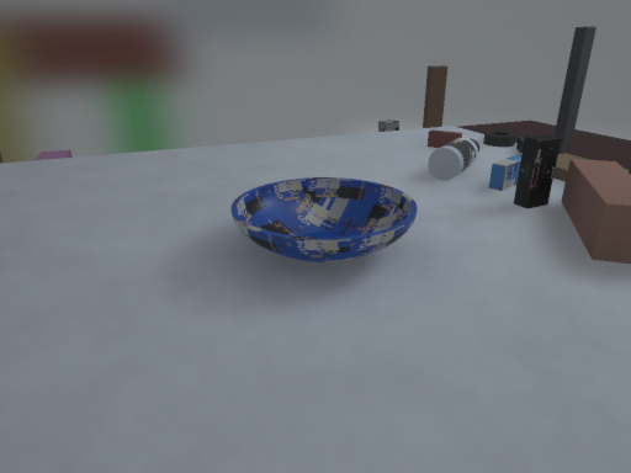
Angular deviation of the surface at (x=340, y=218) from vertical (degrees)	61 degrees
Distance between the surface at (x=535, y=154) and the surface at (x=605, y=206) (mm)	135 millimeters
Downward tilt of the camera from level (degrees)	23 degrees
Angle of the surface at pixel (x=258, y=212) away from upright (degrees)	45 degrees
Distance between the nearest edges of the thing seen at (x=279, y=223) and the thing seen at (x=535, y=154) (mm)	173 millimeters
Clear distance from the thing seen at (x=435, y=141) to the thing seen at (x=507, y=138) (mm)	63 millimeters
